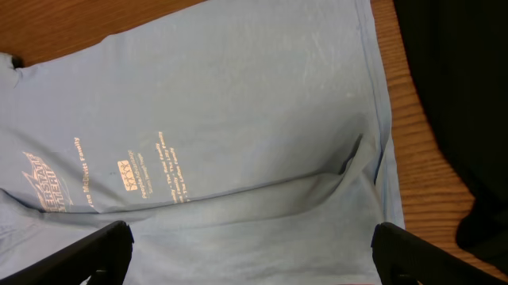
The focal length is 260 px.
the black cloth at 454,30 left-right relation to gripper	right
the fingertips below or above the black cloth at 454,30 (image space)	below
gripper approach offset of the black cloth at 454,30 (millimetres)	199
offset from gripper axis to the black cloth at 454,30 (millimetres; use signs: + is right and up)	(195, 67)
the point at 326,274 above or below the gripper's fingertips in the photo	below
